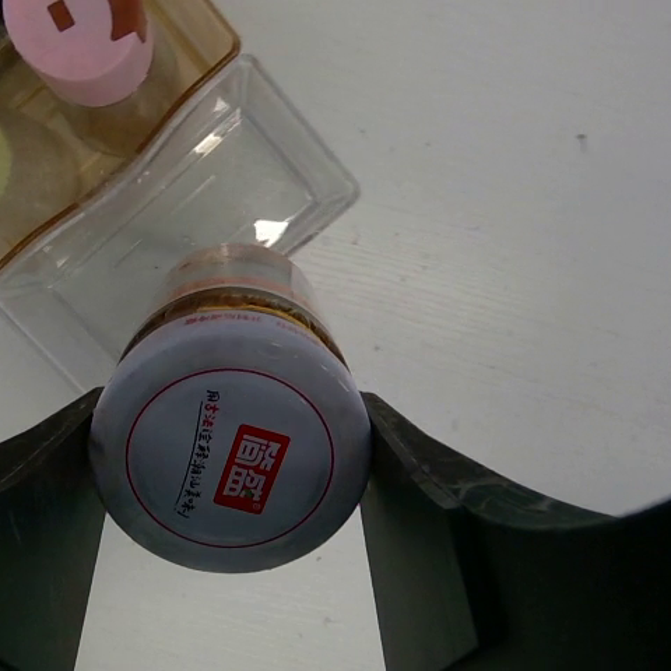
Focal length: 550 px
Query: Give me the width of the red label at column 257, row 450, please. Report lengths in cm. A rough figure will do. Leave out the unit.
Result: 1
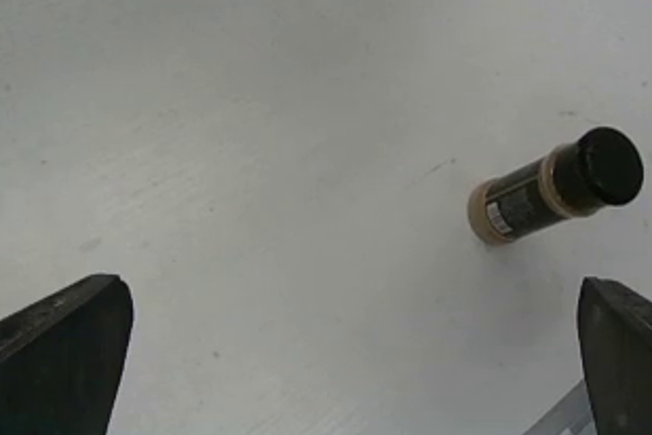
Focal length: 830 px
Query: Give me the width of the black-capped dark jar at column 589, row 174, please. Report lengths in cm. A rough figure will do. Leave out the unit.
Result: 4
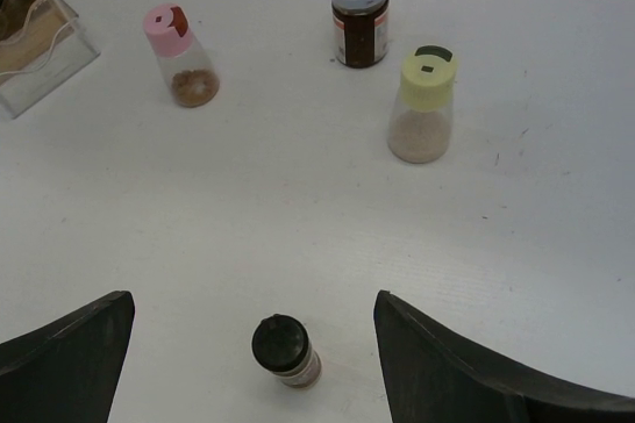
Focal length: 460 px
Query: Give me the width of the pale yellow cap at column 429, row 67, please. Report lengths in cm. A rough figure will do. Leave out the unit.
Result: 4
